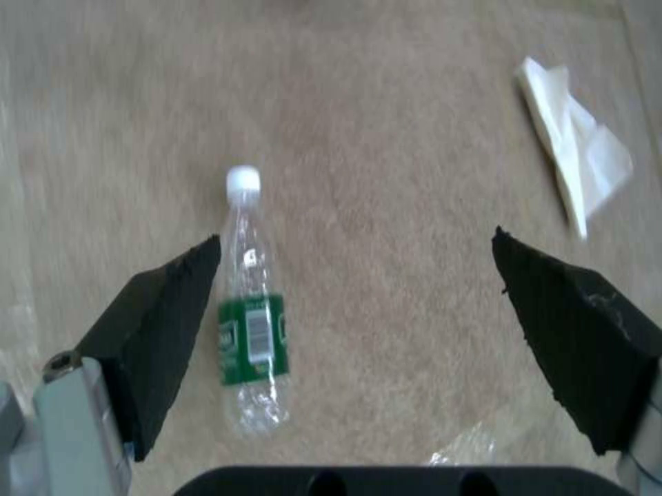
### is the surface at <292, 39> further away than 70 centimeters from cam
no

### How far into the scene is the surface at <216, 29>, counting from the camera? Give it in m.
0.36 meters, roughly.

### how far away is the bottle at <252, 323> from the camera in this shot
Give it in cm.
The camera is 28 centimeters from the bottle at <252, 323>.

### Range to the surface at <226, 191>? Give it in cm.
I'd estimate 34 centimeters.

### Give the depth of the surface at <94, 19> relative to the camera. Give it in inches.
It's roughly 12 inches from the lens.

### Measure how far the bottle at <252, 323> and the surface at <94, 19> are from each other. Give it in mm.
Somewhere around 256 millimeters.

